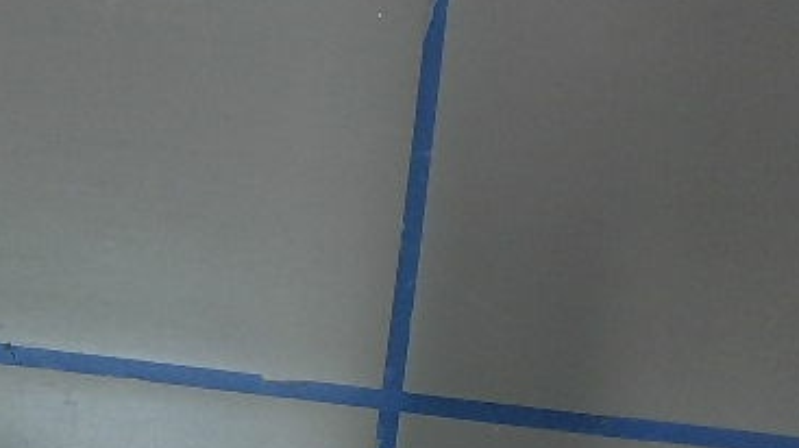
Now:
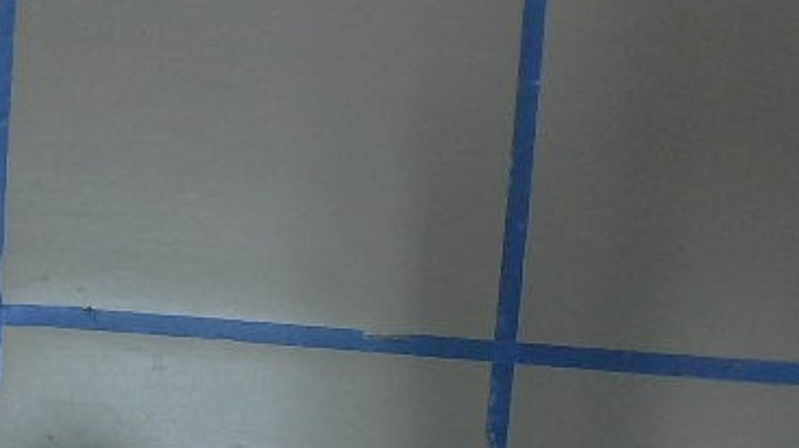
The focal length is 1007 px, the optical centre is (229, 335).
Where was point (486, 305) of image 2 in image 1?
[376, 356]
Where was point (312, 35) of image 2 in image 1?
[224, 102]
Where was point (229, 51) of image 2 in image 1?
[148, 112]
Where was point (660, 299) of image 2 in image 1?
[535, 357]
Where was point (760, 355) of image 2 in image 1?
[627, 414]
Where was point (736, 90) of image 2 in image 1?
[608, 169]
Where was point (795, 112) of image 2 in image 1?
[661, 191]
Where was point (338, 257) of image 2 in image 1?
[240, 306]
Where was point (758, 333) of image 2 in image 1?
[625, 393]
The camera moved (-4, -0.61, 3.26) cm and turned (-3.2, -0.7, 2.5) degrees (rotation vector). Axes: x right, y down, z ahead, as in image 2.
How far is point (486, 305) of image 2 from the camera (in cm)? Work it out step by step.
Same point in image 1: (376, 356)
Lens distortion: small
Without the rotation = (376, 356) rotated by (3.2, 0.7, -2.5) degrees = (388, 293)
Disparity in x = 388 - 486 = -98 px
Pixels from centre = 388 - 229 = 159 px
Depth = (focal length × move right - pixels from centre × move ahead) / disparity = (1007 × (-4) - 159 × 3.26) / (-98) = (-4028 - 518.34) / (-98) = -4546.34 / (-98) = 46.4 cm
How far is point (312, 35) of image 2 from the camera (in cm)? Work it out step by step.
Same point in image 1: (224, 102)
Lens distortion: small
Without the rotation = (224, 102) rotated by (3.2, 0.7, -2.5) degrees = (225, 42)
Disparity in x = 225 - 312 = -87 px
Pixels from centre = 225 - 229 = -4 px
Depth = (focal length × move right - pixels from centre × move ahead) / disparity = (1007 × (-4) - (-4) × 3.26) / (-87) = (-4028 - (-13.04)) / (-87) = -4014.96 / (-87) = 46.1 cm
